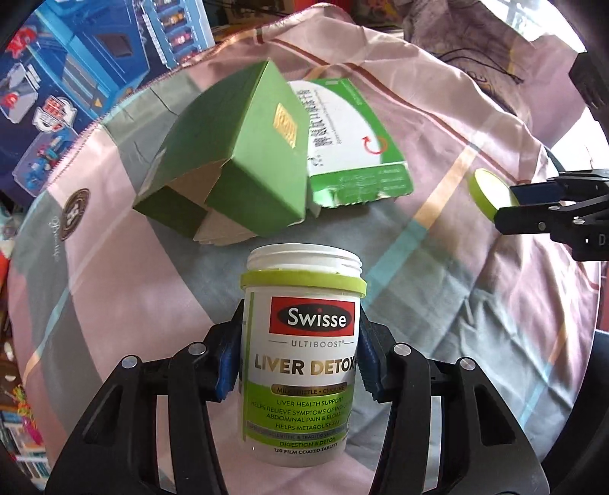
Seen from the camera, the open white-and-green Swisse bottle located at (301, 354) lies at a depth of seven centimetres.
The segment joining the open white-and-green Swisse bottle located at (301, 354) and the spot at pixel (303, 193) has a length of nine centimetres.
From the camera's viewpoint, the closer of the spot at pixel (426, 277) and the spot at pixel (196, 206) is the spot at pixel (196, 206).
The depth of the spot at pixel (355, 427) is eleven centimetres.
The distance from the camera to the spot at pixel (209, 318) exceeds that to the spot at pixel (205, 195) by four centimetres.
From the camera's viewpoint, the farther of the spot at pixel (296, 316) and the spot at pixel (303, 193) is the spot at pixel (303, 193).
